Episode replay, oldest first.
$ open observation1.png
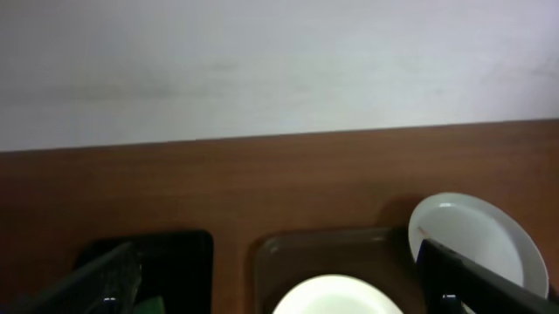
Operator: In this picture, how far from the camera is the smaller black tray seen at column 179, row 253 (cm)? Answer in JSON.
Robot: {"result_cm": 43}
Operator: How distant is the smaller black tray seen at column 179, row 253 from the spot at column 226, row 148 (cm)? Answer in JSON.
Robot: {"result_cm": 24}
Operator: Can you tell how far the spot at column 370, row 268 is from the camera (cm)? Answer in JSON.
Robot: {"result_cm": 42}
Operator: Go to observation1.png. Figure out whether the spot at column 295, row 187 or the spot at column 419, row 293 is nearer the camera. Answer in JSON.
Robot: {"result": "spot at column 419, row 293"}
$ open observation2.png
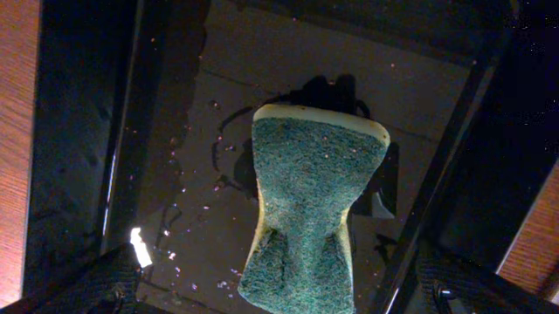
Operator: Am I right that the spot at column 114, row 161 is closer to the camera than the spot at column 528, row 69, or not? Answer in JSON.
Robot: {"result": false}
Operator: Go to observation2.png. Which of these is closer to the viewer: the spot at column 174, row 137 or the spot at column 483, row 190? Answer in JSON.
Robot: {"result": "spot at column 483, row 190"}
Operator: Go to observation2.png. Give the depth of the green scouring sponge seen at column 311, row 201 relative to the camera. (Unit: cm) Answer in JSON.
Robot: {"result_cm": 12}
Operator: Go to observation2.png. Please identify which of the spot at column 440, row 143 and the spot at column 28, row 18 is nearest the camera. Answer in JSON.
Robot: {"result": "spot at column 440, row 143"}
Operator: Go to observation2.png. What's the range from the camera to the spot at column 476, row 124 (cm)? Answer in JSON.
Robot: {"result_cm": 13}
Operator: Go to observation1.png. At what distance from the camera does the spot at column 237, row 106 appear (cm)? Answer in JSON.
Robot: {"result_cm": 57}
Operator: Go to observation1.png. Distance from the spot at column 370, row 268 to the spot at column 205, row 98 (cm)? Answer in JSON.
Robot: {"result_cm": 42}
